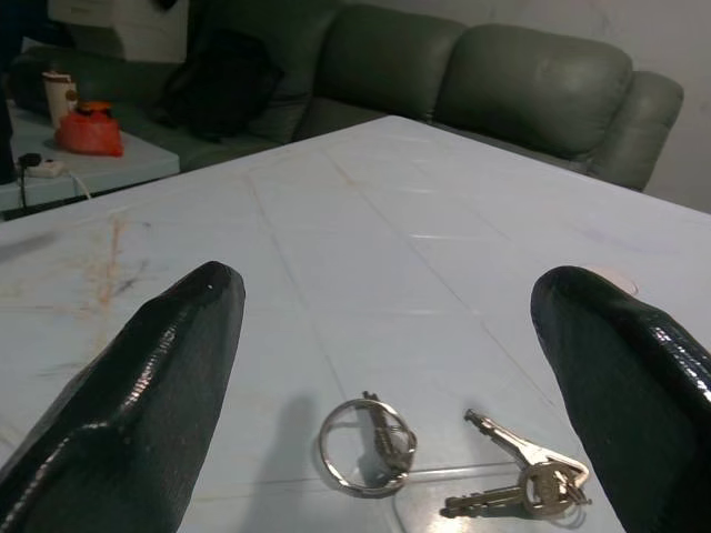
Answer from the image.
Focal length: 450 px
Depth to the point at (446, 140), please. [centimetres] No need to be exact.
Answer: 77 cm
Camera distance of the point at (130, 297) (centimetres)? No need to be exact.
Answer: 26 cm
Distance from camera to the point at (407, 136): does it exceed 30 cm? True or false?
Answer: true
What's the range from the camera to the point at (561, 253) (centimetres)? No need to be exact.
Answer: 43 cm
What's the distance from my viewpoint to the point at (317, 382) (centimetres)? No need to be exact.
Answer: 22 cm
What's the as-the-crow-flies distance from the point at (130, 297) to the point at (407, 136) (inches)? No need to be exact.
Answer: 23 in
